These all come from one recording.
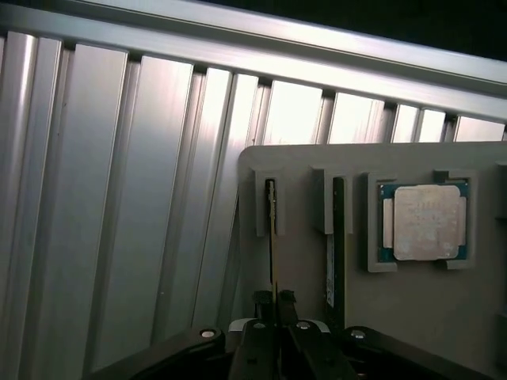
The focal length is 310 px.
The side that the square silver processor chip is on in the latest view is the right.
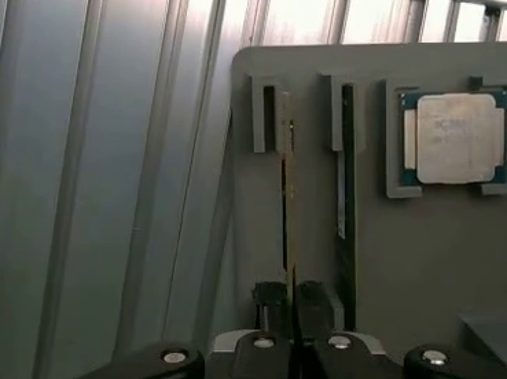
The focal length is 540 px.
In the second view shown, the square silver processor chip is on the right.
